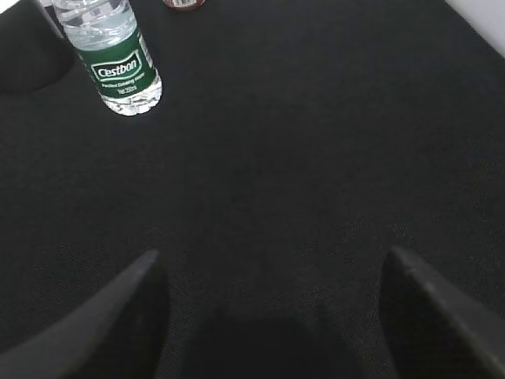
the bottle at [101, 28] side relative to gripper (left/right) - left
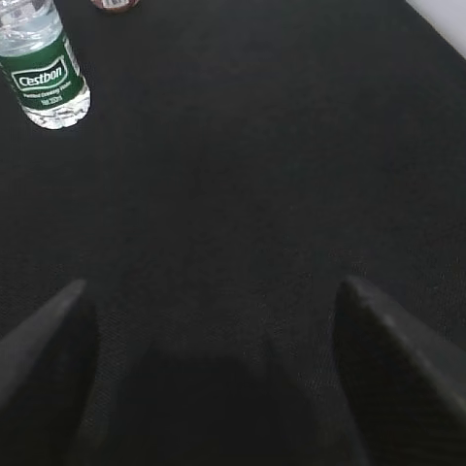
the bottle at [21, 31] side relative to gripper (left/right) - left
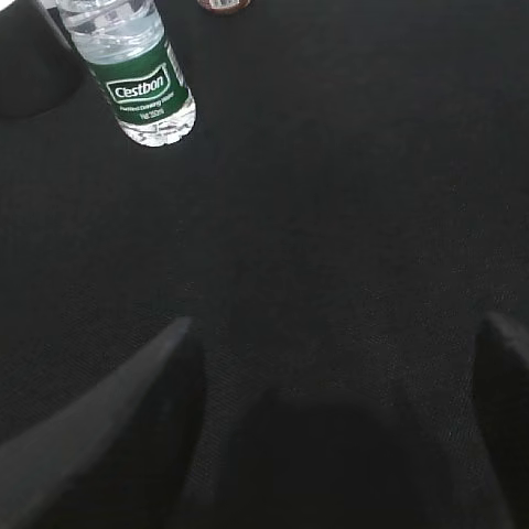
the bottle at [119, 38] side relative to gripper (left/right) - left
